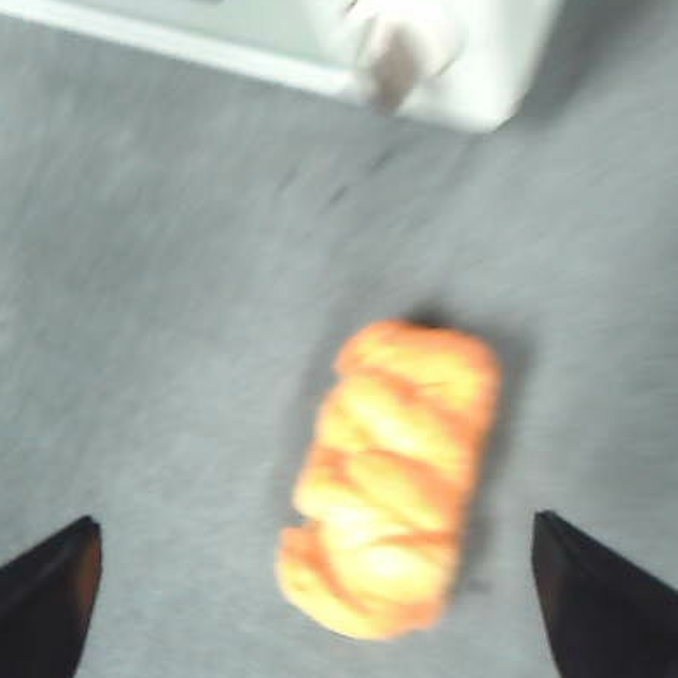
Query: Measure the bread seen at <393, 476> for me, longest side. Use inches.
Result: 4.2 in
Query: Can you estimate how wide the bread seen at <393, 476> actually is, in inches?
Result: 2.3 in
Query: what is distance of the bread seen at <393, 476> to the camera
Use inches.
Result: 10.3 in
